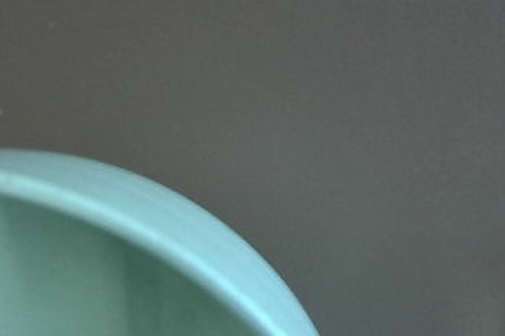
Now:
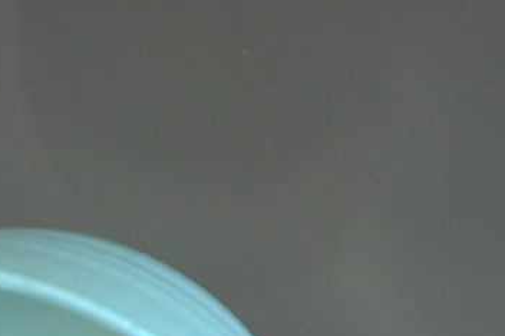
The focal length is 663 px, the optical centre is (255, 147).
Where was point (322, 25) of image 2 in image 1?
[104, 87]
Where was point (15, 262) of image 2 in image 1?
moved
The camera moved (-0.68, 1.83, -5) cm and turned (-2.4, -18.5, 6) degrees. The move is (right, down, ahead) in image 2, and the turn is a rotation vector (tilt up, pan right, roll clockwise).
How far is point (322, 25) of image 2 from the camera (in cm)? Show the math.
Match in image 1: (104, 87)
Lens distortion: small
Corrected for the turn = (104, 87) rotated by (2.4, 18.5, -6) degrees = (313, 65)
Shift in y = 65 − 25 = 40 px
Pixels from centre = 65 − 147 = -82 px
Depth = (focal length × move down − pixels from centre × move ahead) ÷ shift = (663 × 1.83 − (-82) × (-5)) ÷ 40 = (1213.29 − 410) ÷ 40 = 803.29 ÷ 40 = 20.1 cm
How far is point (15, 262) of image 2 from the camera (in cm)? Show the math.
Match in image 1: it moved, so can't triangulate
Estimated depth ≈ 11.9 cm
